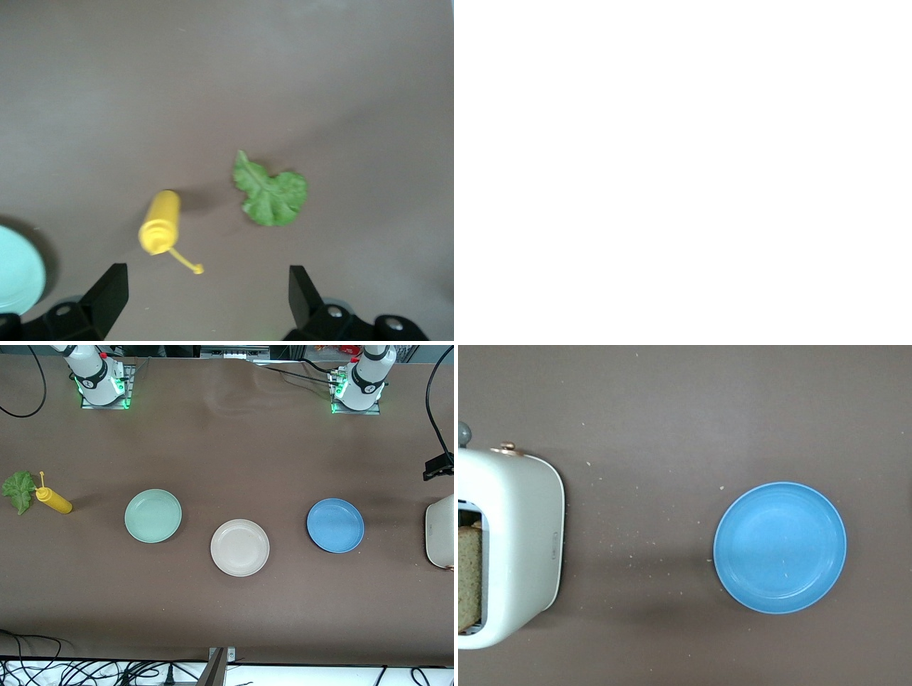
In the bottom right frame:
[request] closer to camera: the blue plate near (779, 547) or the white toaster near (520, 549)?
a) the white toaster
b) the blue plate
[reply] a
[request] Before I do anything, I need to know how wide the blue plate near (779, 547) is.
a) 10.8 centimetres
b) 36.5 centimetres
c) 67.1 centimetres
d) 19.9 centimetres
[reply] d
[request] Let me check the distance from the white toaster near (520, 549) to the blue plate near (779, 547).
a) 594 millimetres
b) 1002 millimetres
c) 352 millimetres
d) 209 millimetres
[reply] c
